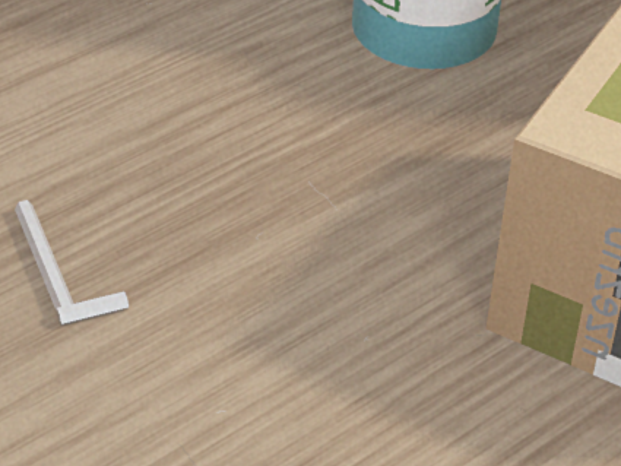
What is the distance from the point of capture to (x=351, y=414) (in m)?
0.413

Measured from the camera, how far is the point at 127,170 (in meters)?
0.473

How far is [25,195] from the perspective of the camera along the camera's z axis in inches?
18.29

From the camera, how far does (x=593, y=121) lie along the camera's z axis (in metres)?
0.397

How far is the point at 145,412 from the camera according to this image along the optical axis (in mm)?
411

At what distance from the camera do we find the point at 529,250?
1.348 ft

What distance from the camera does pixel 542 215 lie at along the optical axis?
0.402m

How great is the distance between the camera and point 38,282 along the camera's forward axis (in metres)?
0.441
